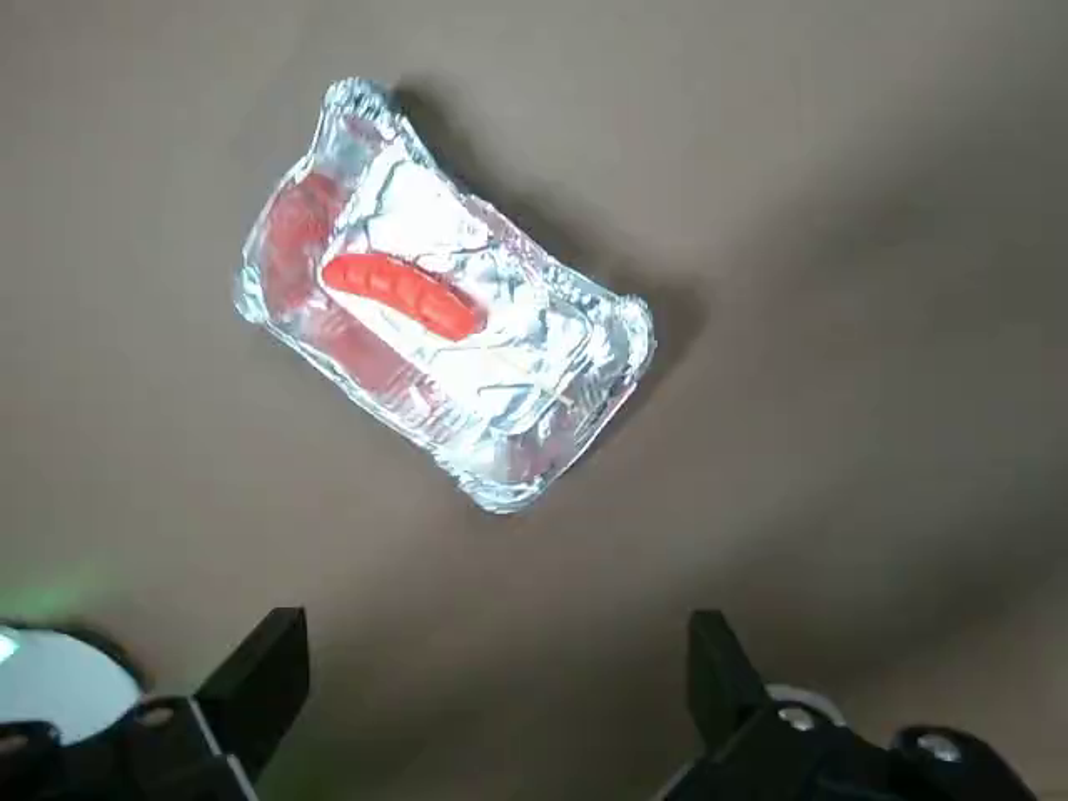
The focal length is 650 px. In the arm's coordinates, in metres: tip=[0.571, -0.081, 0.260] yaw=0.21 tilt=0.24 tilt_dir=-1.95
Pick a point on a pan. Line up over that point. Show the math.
Pan: at (551, 357)
Where the gripper would land: (584, 364)
Offset right in the image ~ -0.020 m
Offset up in the image ~ 0.001 m
Image right, in the arm's axes = (cos(yaw), sin(yaw)) = (cos(0.21), sin(0.21)) = (0.978, 0.208)
Image up, in the arm's axes = (-sin(yaw), cos(yaw)) = (-0.208, 0.978)
Move = offset right * image right + offset up * image up = -0.020 * (0.978, 0.208) + 0.001 * (-0.208, 0.978) = (-0.020, -0.003) m
New position = tip + move = (0.571, -0.081) + (-0.020, -0.003) = (0.551, -0.084) m
Distance to move = sqrt((-0.020)**2 + (-0.003)**2) = 0.02022 m
Lined up already (within 0.02 m)? 0.02022 >= 0.02, so no
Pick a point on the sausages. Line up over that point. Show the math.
Sausages: at (397, 296)
Where the gripper would land: (584, 364)
Offset right in the image ~ -0.116 m
Offset up in the image ~ 0.038 m
Image right, in the arm's axes = (cos(yaw), sin(yaw)) = (cos(0.21), sin(0.21)) = (0.978, 0.208)
Image up, in the arm's axes = (-sin(yaw), cos(yaw)) = (-0.208, 0.978)
Move = offset right * image right + offset up * image up = -0.116 * (0.978, 0.208) + 0.038 * (-0.208, 0.978) = (-0.121, 0.013) m
New position = tip + move = (0.571, -0.081) + (-0.121, 0.013) = (0.450, -0.068) m
Distance to move = sqrt((-0.121)**2 + 0.013**2) = 0.122 m
Lined up already (within 0.02 m)? 0.122 >= 0.02, so no
